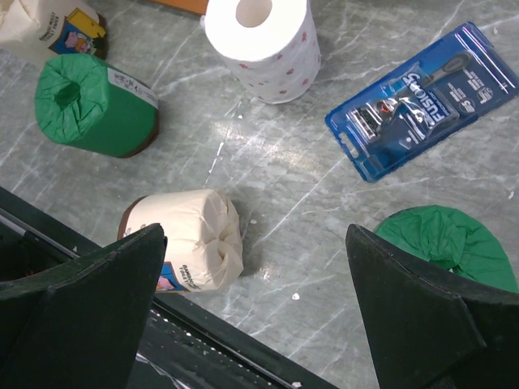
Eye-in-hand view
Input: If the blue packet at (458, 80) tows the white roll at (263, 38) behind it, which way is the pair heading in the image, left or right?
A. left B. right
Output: B
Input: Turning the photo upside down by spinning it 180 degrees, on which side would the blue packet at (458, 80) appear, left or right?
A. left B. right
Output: A
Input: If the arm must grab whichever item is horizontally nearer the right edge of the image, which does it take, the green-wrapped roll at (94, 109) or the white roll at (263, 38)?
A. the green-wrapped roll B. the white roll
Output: B
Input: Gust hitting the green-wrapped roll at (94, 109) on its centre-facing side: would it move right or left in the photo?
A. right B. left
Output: B
